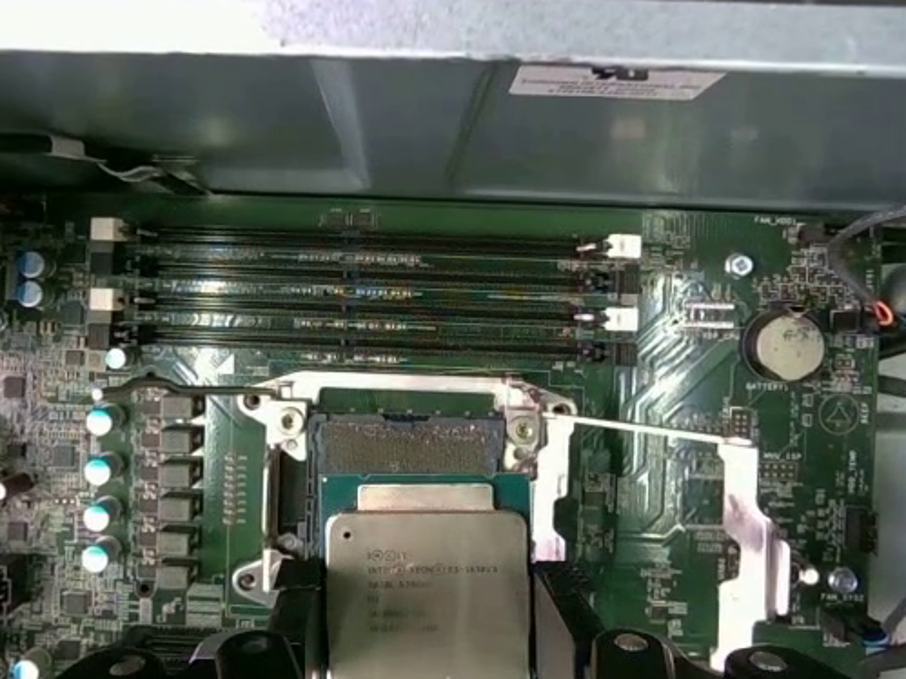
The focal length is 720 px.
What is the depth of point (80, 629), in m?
0.22
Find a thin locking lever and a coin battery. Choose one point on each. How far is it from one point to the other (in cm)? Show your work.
Thin locking lever: pixel (658, 432), depth ≈ 21.8 cm
Coin battery: pixel (788, 347), depth ≈ 21.1 cm
Difference in the image plane ≈ 4.5 cm
Depth difference = 21.8 - 21.1 = 0.7 cm
Total distance = sqrt(difference in the image plane^2 + depth difference^2) = sqrt(4.5^2 + 0.7^2) = 4.6 cm
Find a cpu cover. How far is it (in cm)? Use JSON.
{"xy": [752, 527], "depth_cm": 16.8}
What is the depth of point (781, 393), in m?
0.22
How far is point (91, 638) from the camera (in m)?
0.22
